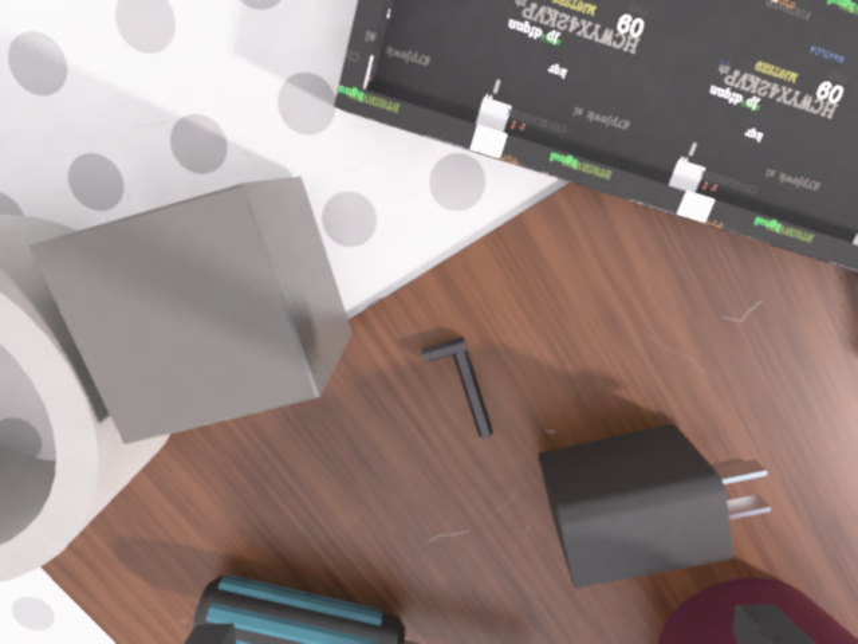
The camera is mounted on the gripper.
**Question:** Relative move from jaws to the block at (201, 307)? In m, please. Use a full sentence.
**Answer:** To land the fingertips on the block at (201, 307), translate the gripper 0.061 m to the left, 0.054 m up and 0.035 m forward.

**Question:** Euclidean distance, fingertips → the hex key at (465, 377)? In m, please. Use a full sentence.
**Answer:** The gap from the gripper tips to the hex key at (465, 377) is around 0.084 m.

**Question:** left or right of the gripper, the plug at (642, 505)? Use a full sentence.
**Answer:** Relative to the gripper, the plug at (642, 505) is on the right.

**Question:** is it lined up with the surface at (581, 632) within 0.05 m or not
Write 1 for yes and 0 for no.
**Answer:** 0

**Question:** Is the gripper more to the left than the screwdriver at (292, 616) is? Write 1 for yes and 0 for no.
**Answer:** 0

